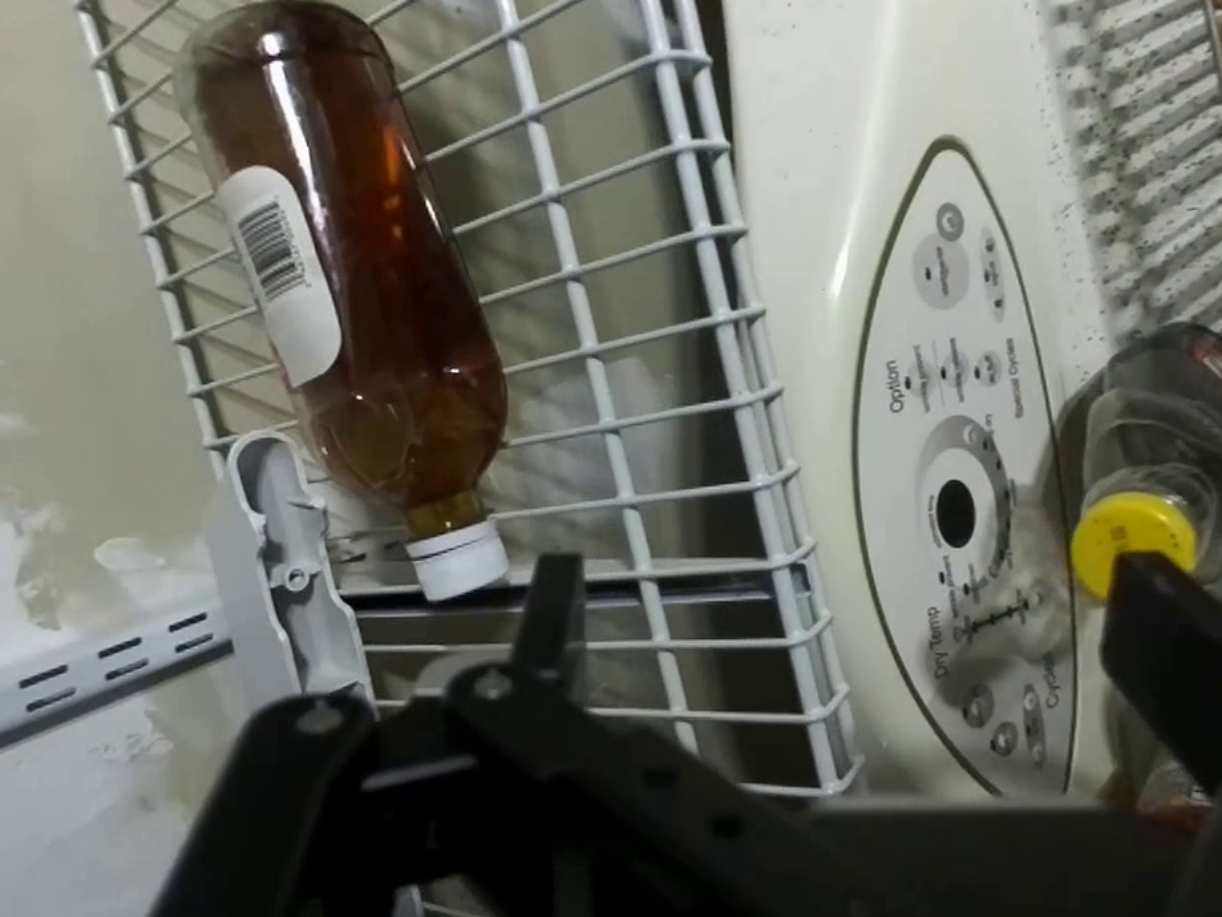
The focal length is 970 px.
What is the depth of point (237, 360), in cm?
50.3
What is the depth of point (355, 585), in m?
0.422
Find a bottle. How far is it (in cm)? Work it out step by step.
Pixel: (284, 72)
Opposite edges: (267, 332), (461, 258)
Apparent span = sqrt((461 - 267)^2 + (332 - 258)^2) = 208 px
Actual span ≈ 6.4 cm
Distance = focal length * actual span / apparent span = 970 * 6.4 / 208 = 29.8 cm
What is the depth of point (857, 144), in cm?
45.2
